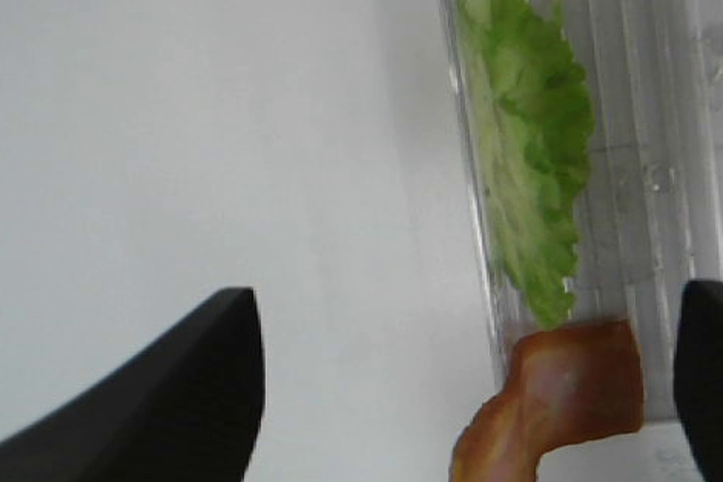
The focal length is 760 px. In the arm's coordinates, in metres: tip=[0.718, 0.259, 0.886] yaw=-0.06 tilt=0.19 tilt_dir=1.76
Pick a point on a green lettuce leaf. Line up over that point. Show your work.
Green lettuce leaf: pixel (533, 122)
Where the gripper would land: (477, 182)
Offset right in the image ≈ 0.014 m
Offset up in the image ≈ 0.023 m
Image right, in the arm's axes = (cos(yaw), sin(yaw)) = (cos(-0.06), sin(-0.06)) = (0.998, -0.060)
Image up, in the arm's axes = (-sin(yaw), cos(yaw)) = (0.060, 0.998)
Move = offset right * image right + offset up * image up = 0.014 * (0.998, -0.060) + 0.023 * (0.060, 0.998) = (0.015, 0.022) m
Goal = tip + move = (0.718, 0.259) + (0.015, 0.022) = (0.733, 0.281) m
Length of the move = sqrt(0.015^2 + 0.022^2) = 0.027 m
Lined up before the move (within 0.02 m)? 0.027 >= 0.02, so no
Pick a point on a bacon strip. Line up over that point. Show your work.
Bacon strip: pixel (573, 387)
Where the gripper would land: (477, 182)
Offset right in the image ≈ 0.035 m
Offset up in the image ≈ -0.085 m
Image right, in the arm's axes = (cos(yaw), sin(yaw)) = (cos(-0.06), sin(-0.06)) = (0.998, -0.060)
Image up, in the arm's axes = (-sin(yaw), cos(yaw)) = (0.060, 0.998)
Move = offset right * image right + offset up * image up = 0.035 * (0.998, -0.060) + (-0.085) * (0.060, 0.998) = (0.030, -0.087) m
Goal = tip + move = (0.718, 0.259) + (0.030, -0.087) = (0.748, 0.172) m
Length of the move = sqrt(0.030^2 + (-0.087)^2) = 0.092 m
Lined up before the move (within 0.02 m)? 0.092 >= 0.02, so no
